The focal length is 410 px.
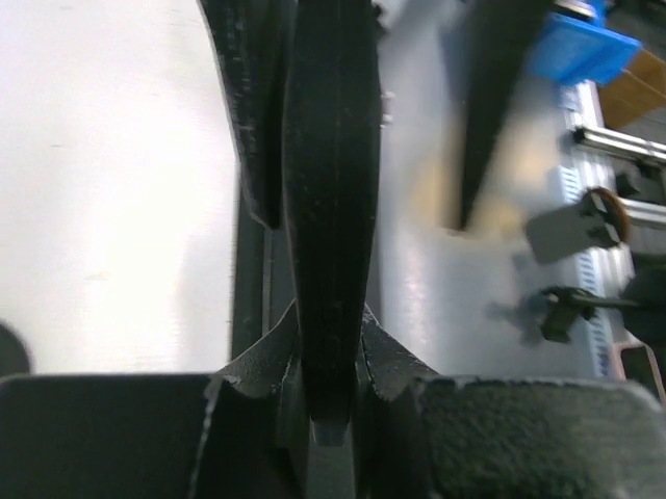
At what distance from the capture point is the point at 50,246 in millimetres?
354

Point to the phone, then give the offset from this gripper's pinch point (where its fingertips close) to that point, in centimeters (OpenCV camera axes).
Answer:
[637,365], offset (43.2, 13.8, 42.4)

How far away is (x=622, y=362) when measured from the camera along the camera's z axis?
57.6 centimetres

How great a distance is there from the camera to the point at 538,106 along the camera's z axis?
0.675 metres

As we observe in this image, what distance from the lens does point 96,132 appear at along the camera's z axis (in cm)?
39.3

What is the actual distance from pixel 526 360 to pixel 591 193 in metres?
0.247

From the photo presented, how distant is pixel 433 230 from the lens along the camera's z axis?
52.5cm

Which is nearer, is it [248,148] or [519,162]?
[248,148]

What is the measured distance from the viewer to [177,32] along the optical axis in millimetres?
453

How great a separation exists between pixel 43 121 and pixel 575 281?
27.32 inches

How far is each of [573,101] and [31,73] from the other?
79.3 cm

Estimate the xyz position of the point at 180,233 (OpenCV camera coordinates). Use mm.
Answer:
(-152, -22, 401)

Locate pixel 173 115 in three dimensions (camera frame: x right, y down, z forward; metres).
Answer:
(-0.170, -0.148, 0.427)

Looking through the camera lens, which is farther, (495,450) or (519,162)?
(519,162)

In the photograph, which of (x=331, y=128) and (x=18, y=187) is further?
(x=18, y=187)

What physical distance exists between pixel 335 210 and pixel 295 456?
1.84 inches

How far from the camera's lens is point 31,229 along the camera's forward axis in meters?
0.352

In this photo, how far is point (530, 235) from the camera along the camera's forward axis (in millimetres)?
589
